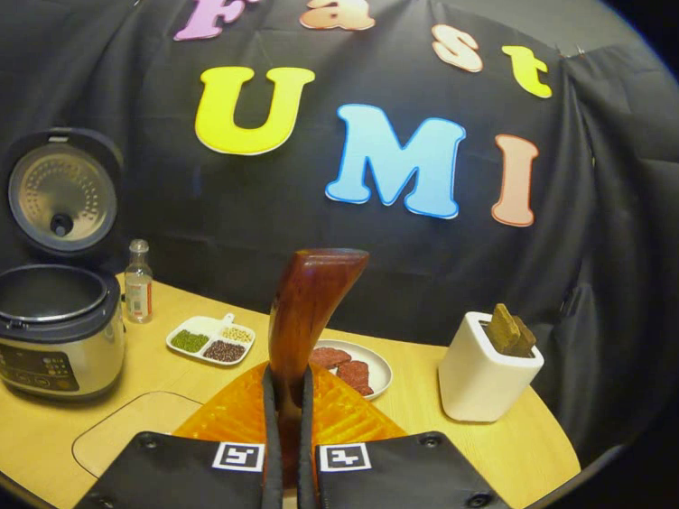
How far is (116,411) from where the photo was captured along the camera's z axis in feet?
0.840

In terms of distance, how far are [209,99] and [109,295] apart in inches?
26.49

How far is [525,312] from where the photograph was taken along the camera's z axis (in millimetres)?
813

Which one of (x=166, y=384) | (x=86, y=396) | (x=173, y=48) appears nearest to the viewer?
(x=86, y=396)

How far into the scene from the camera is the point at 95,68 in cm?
54.1

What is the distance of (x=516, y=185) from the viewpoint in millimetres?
740

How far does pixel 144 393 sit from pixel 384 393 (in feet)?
1.356

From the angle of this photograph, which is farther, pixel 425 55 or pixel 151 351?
pixel 425 55

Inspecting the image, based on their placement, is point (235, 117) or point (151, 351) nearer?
point (151, 351)

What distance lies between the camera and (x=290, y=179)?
0.746m

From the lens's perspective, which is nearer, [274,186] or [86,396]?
[86,396]

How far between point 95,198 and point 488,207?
0.923m

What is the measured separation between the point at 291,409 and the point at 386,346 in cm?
61.3

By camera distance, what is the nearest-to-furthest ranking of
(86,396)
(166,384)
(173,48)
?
(86,396), (166,384), (173,48)

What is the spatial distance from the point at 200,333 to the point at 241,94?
2.396ft

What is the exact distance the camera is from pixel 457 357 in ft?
1.622

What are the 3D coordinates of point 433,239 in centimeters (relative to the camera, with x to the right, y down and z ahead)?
(26.5, -4.4, 77.5)

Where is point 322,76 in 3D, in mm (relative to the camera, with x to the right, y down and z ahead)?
(-24, -575, 678)

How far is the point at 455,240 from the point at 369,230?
0.826 feet

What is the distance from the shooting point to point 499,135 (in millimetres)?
713

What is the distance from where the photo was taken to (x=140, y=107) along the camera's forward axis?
64.6 centimetres

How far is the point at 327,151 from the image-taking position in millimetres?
731

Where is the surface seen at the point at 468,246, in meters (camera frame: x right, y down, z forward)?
(0.375, -0.021, 0.779)
